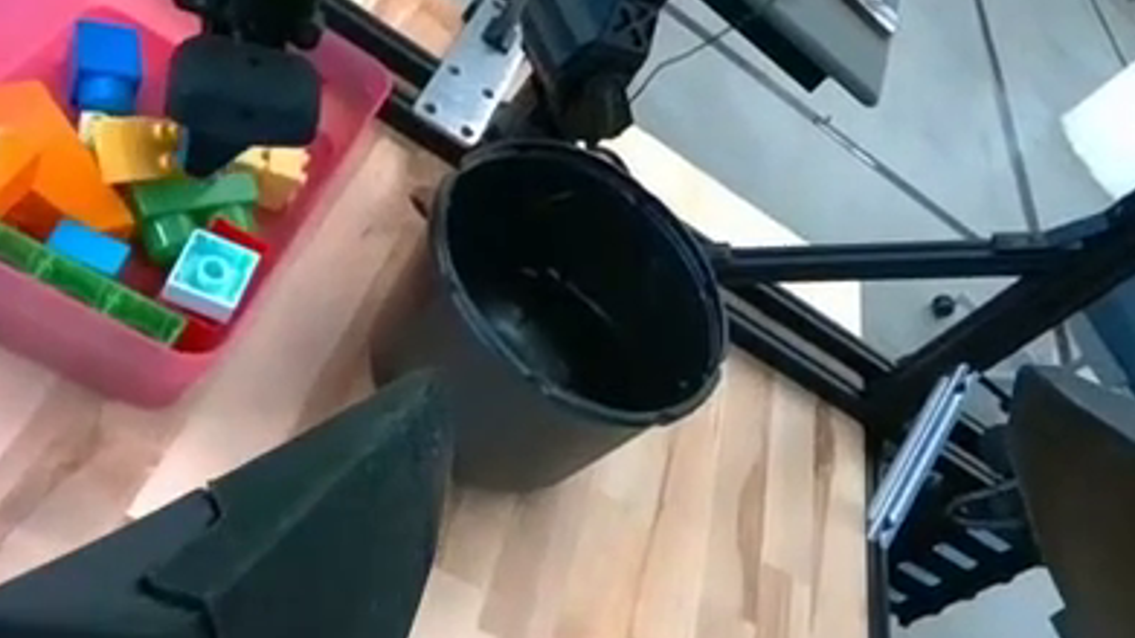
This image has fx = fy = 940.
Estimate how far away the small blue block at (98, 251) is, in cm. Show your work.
Actual span ~ 3.4 cm
Opposite edges: (54, 232), (125, 263)
Apparent span = sqrt((125 - 54)**2 + (263 - 232)**2) = 77 px
Distance = focal length * actual span / apparent span = 940 * 3.4 / 77 = 41.5 cm
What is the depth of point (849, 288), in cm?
89.2
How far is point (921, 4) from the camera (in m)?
4.378
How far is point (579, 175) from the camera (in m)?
0.552
